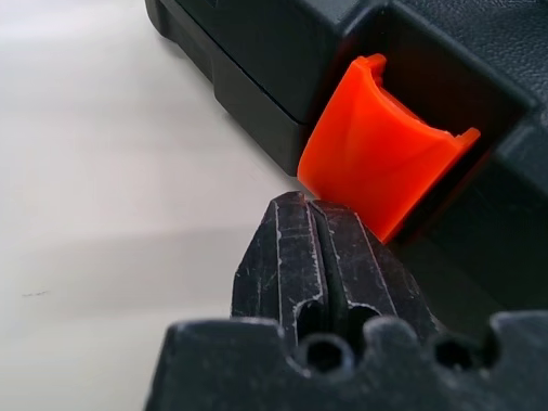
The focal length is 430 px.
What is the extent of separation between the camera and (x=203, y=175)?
0.409ft

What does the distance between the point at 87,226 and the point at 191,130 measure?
0.04 meters

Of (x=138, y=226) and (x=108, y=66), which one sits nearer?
(x=138, y=226)

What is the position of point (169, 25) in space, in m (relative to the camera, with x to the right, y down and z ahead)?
(-0.037, -0.064, 0.149)

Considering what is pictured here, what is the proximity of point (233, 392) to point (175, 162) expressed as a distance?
8.7 centimetres

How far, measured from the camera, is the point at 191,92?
0.14 m

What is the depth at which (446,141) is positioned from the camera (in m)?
0.07

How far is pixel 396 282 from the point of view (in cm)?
6.9

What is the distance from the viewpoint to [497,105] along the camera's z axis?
0.07 metres

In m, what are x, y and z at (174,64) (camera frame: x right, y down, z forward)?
(-0.035, -0.050, 0.151)

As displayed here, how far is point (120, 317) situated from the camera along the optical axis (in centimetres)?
10.0

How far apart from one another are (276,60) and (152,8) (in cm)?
7.7

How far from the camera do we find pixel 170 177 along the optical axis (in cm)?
12.3

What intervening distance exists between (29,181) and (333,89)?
0.282 ft

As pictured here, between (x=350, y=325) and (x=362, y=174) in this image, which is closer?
(x=350, y=325)

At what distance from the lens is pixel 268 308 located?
2.46 inches

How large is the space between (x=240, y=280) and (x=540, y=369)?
4.6 cm

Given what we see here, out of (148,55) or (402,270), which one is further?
(148,55)

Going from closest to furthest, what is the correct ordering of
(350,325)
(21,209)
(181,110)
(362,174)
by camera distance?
1. (350,325)
2. (362,174)
3. (21,209)
4. (181,110)

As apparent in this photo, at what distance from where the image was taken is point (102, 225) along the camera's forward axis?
0.11 meters

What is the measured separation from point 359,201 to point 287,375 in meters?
0.05

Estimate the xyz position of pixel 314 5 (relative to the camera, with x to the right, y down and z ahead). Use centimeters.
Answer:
(0.8, -3.8, 7.9)

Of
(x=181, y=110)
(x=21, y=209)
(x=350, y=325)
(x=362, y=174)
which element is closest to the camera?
(x=350, y=325)
